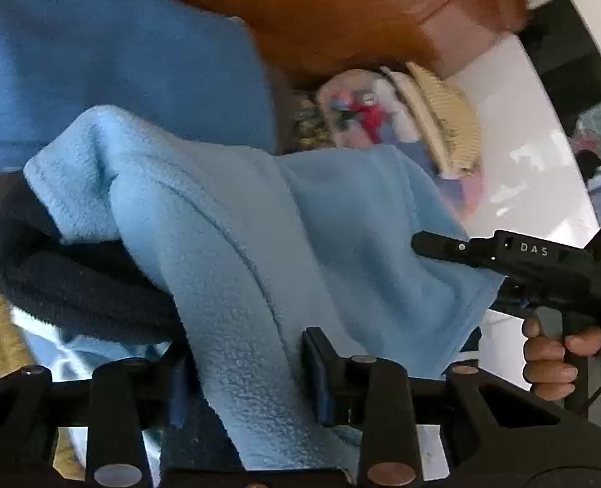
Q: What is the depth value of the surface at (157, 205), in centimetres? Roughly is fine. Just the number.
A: 12
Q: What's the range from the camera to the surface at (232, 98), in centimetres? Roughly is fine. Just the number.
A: 50
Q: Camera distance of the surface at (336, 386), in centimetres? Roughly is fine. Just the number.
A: 10
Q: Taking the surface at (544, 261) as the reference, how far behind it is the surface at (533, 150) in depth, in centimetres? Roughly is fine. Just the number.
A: 126
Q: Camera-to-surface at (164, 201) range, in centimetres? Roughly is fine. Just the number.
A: 12
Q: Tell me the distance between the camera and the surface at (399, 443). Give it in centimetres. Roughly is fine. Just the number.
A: 7
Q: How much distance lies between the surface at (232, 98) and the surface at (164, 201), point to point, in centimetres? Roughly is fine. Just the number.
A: 40
